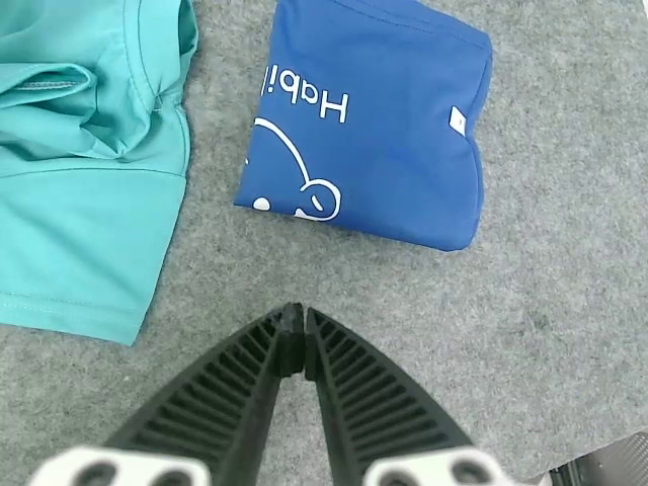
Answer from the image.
Prompt: Find the distance between pixel [4, 132] and the camera. [cm]
Response: 24.5

Prompt: Find the distance between the blue shirt at [374, 131] and the camera. [cm]
Response: 29.4

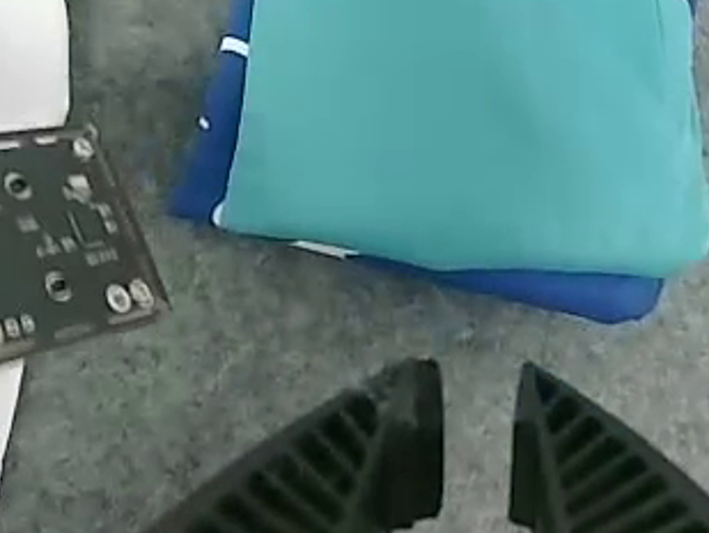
Prompt: Find the distance between the teal shirt at [476, 17] and the camera. [cm]
Response: 30.8

Prompt: Find the distance between pixel [682, 106] and the camera. [cm]
Response: 30.8

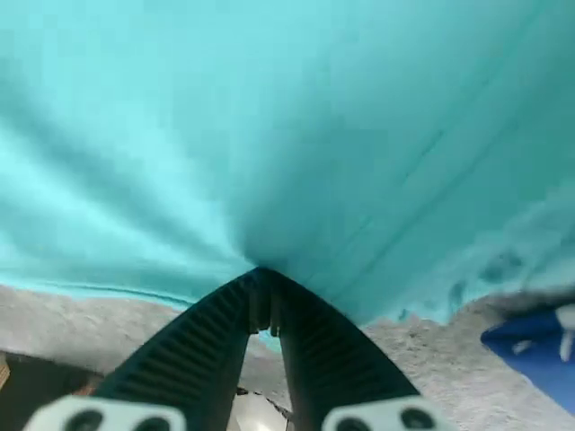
Prompt: Find the distance between the teal shirt at [270, 135] and the camera. [cm]
Response: 10.4

Prompt: Find the distance between the blue shirt at [530, 345] and the camera. [cm]
Response: 12.6

